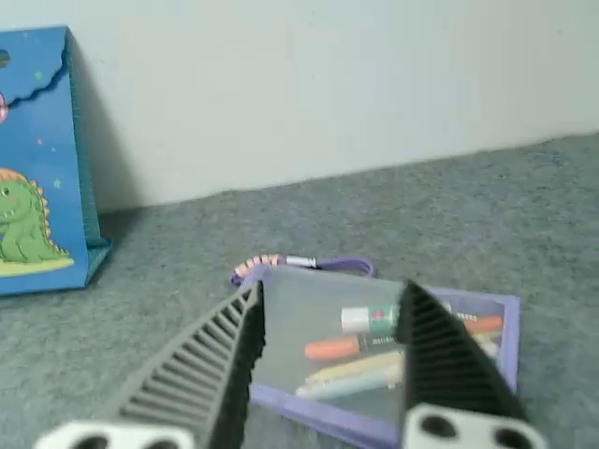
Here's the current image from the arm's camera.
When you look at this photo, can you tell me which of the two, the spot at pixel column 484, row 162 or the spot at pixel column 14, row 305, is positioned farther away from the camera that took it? the spot at pixel column 484, row 162
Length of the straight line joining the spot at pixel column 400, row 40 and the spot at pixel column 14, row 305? 48 centimetres
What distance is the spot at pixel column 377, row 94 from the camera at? 48 centimetres
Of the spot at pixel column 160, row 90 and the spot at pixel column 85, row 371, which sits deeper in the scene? the spot at pixel column 160, row 90
